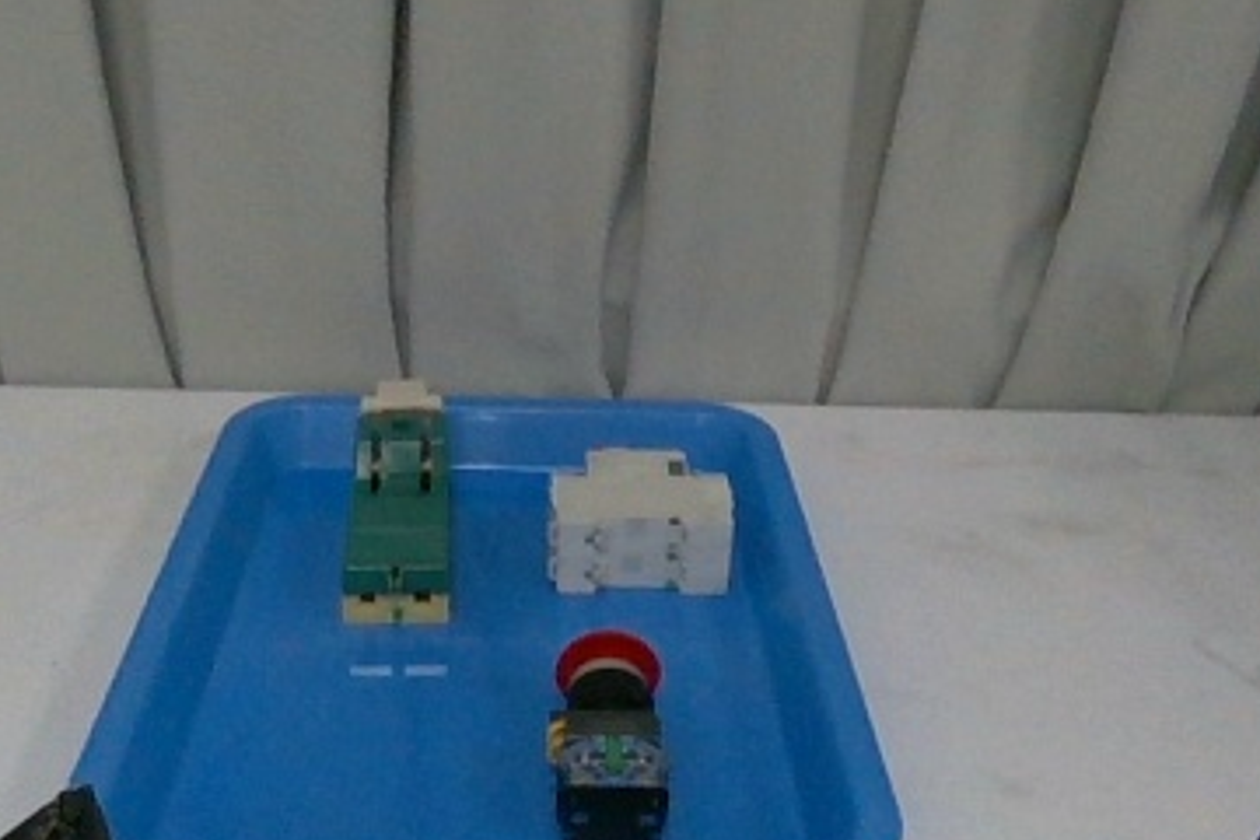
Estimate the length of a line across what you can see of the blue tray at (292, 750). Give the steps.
Real size ≈ 26.1 cm
Edge pixels: (129, 645), (846, 655)
Apparent size = sqrt((846 - 129)^2 + (655 - 645)^2) = 717 px
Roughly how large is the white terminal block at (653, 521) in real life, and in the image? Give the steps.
Real size ≈ 7.6 cm
Edge pixels: (551, 521), (733, 521)
Apparent size = 733 - 551 = 182 px
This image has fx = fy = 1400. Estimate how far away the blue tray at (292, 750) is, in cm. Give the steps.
Depth = focal length * real size / apparent size = 1400 * 26.1 / 717 = 51.0 cm
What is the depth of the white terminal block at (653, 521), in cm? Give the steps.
Depth = focal length * real size / apparent size = 1400 * 7.6 / 182 = 58.5 cm
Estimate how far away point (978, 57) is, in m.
0.640
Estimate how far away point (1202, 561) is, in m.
0.634
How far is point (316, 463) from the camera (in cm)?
68.1
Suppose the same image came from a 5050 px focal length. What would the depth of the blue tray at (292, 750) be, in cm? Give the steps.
Depth = focal length * real size / apparent size = 5050 * 26.1 / 717 = 183.8 cm
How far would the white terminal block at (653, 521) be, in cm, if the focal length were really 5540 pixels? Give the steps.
Depth = focal length * real size / apparent size = 5540 * 7.6 / 182 = 231.3 cm
